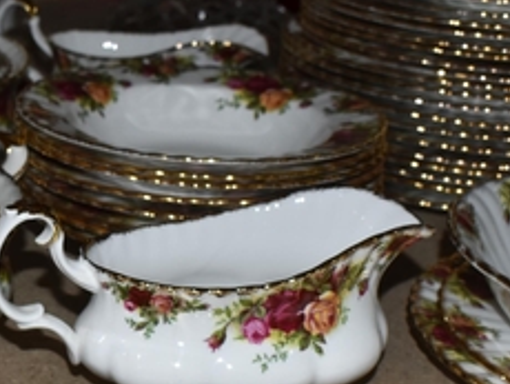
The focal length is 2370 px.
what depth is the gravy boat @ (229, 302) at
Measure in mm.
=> 1134
